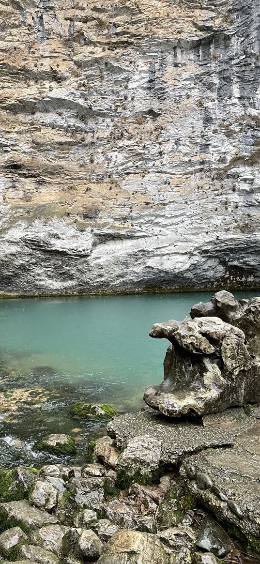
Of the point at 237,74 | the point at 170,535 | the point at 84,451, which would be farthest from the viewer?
the point at 237,74

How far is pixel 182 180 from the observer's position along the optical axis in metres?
35.8

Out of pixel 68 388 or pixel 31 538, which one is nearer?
pixel 31 538

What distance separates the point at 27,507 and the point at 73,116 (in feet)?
126

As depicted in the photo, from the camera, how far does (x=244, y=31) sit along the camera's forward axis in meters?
36.1

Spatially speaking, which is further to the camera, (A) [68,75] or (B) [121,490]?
(A) [68,75]

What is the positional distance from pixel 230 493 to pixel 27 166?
36.1m

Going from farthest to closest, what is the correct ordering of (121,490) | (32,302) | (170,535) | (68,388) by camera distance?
1. (32,302)
2. (68,388)
3. (121,490)
4. (170,535)

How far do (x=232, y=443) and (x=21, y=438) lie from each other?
4224 millimetres

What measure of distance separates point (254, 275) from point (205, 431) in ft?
102

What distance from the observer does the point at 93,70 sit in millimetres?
38438

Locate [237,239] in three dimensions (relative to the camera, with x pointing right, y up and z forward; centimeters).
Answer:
(951, 371, 3334)

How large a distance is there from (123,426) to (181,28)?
41.9 m

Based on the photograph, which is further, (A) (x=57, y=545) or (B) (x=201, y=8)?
(B) (x=201, y=8)

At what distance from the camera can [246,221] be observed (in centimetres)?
3388

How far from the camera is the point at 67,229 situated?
33.8 meters

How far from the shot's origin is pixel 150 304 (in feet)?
91.0

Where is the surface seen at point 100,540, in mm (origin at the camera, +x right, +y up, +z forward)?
(-316, -2805, 4113)

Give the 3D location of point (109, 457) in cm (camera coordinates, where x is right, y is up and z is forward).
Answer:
(-32, -280, 604)

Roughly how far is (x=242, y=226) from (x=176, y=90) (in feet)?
51.4

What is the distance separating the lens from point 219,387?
23.2ft

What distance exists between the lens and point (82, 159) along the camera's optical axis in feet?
123

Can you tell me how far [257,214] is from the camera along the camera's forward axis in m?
34.0
